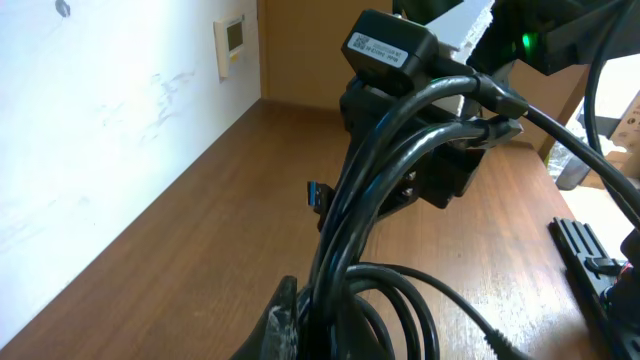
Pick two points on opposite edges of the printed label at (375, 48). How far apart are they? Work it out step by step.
Real size ~ 2.9 cm
Endpoints: (350, 39), (404, 60)
Size in the image = sqrt((404 - 350)**2 + (60 - 39)**2) = 58 px
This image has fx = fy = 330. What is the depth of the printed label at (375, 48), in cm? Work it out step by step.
Depth = focal length * real size / size in the image = 330 * 2.9 / 58 = 16.5 cm
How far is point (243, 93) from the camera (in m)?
0.91
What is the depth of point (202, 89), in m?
0.70
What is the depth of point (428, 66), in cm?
15.3
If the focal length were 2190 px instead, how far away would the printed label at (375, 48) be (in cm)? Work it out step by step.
Depth = focal length * real size / size in the image = 2190 * 2.9 / 58 = 109.5 cm
